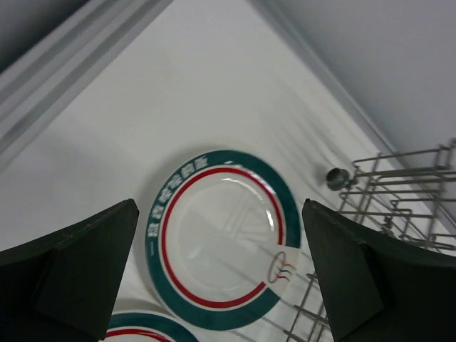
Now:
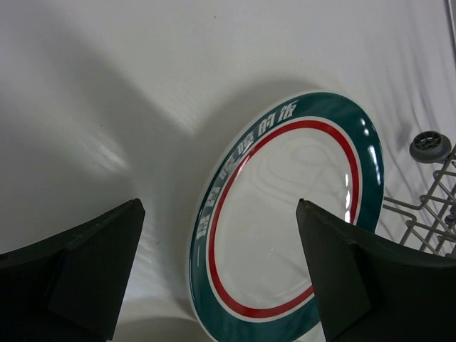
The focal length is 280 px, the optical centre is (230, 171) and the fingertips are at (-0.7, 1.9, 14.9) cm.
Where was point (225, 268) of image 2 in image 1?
[177, 265]
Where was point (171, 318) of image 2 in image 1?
[145, 301]
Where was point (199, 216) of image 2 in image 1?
[149, 222]
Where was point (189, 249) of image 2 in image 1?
[144, 242]
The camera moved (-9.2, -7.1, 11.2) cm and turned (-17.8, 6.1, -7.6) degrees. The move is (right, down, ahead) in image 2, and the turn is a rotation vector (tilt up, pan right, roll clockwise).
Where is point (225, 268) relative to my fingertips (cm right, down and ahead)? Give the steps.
Match in image 1: (177, 265)
Lens distortion: small
Without the rotation = (177, 265) rotated by (17.8, -6.1, 7.6) degrees = (143, 167)
Disparity in y = 167 - 268 = -101 px
Pixels from centre = 167 - 171 = -4 px
Depth = (focal length * move down - pixels from centre * move ahead) / disparity = (280 * (-7.1) - (-4) * 11.2) / (-101) = (-1988 - (-44.8)) / (-101) = -1943.2 / (-101) = 19.2 cm
Right of the camera = (x - centre x) * depth / focal length = (225 - 230) * 19.2 / 280 = -0.3 cm
Down from the camera = (y - centre y) * depth / focal length = (268 - 171) * 19.2 / 280 = 6.7 cm
From the fingertips = (right, down, depth) - fingertips = (-0.3, 6.7, 19.2) - (-0.7, 1.9, 14.9) = (0.4, 4.8, 4.3) cm
Between the fingers? no
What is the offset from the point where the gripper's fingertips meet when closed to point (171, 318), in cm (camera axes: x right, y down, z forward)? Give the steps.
Match in image 1: (145, 301)
Lens distortion: small
Without the rotation = (145, 301) rotated by (17.8, -6.1, 7.6) degrees = (109, 196)
Disparity in y = 196 - 318 = -122 px
Pixels from centre = 196 - 171 = 25 px
Depth = (focal length * move down - pixels from centre * move ahead) / disparity = (280 * (-7.1) - 25 * 11.2) / (-122) = (-1988 - 280) / (-122) = -2268 / (-122) = 18.6 cm
Right of the camera ~ -4.0 cm
Down from the camera ~ 9.9 cm
From the fingertips = (right, down, depth) - fingertips = (-4.0, 9.9, 18.6) - (-0.7, 1.9, 14.9) = (-3.3, 8.0, 3.7) cm
Between the fingers? no
